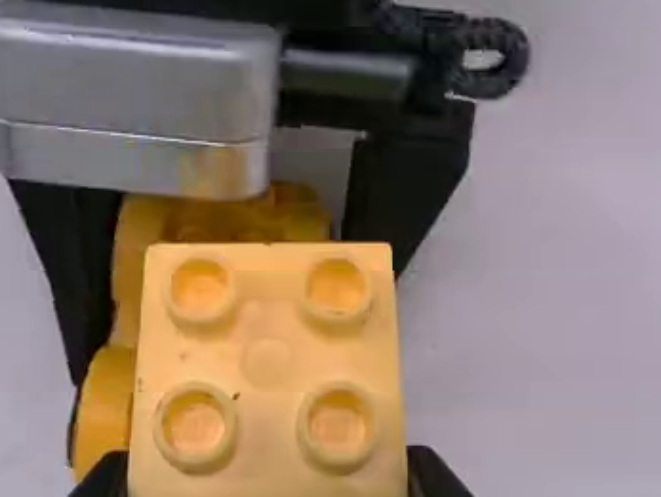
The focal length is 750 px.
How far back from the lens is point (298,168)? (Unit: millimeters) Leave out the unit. 241
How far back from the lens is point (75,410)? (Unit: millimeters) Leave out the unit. 182
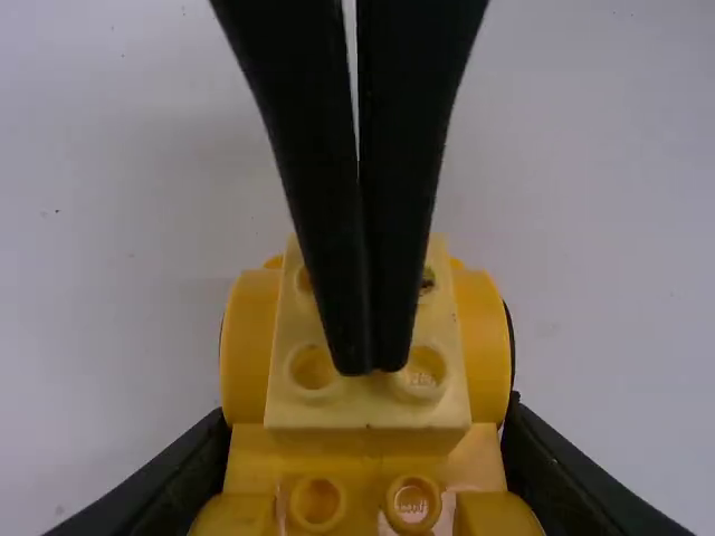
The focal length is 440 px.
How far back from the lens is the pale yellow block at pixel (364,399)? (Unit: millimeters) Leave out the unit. 70
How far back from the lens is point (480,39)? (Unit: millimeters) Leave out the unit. 201
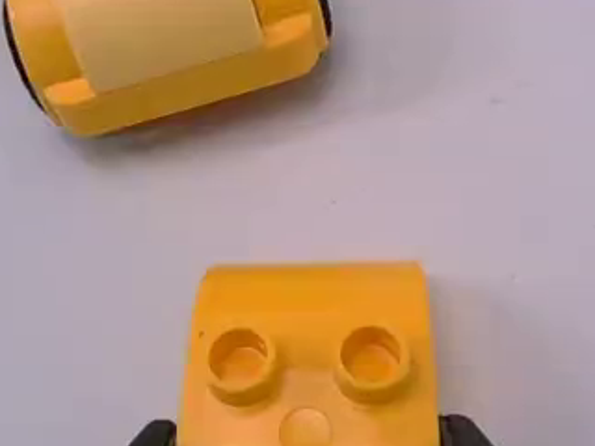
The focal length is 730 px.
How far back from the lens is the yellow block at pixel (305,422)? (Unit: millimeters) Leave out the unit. 87
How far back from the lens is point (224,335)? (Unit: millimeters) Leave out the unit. 92
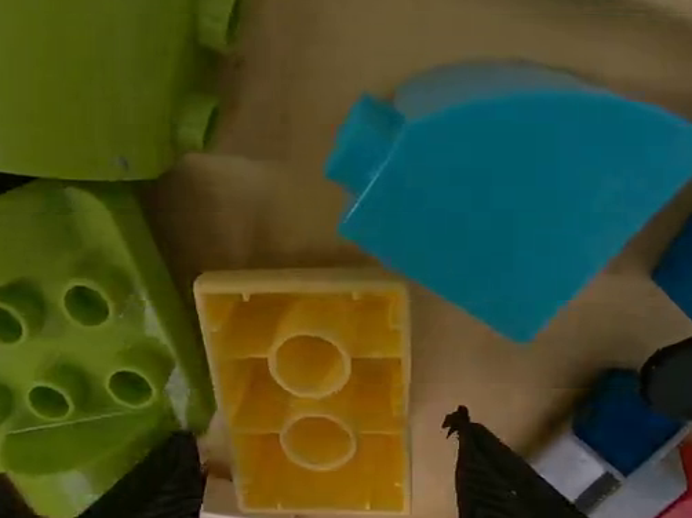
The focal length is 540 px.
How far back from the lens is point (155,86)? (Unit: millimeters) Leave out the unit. 71
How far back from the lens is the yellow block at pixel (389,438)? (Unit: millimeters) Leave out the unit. 95
